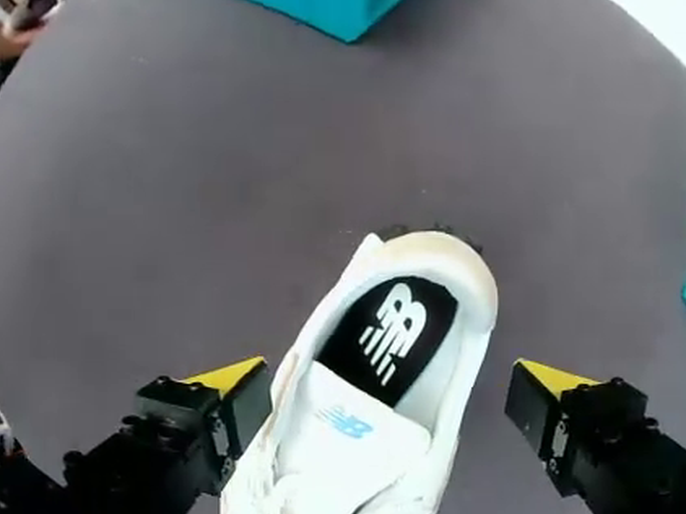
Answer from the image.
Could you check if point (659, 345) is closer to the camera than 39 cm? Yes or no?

yes

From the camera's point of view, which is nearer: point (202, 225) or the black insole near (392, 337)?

Should be the black insole near (392, 337).

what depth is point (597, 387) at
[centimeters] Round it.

7 cm, roughly.

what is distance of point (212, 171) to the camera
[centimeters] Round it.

Estimated at 26 cm.

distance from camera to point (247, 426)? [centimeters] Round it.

Approximately 9 cm.

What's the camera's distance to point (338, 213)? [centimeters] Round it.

Depth: 25 cm.

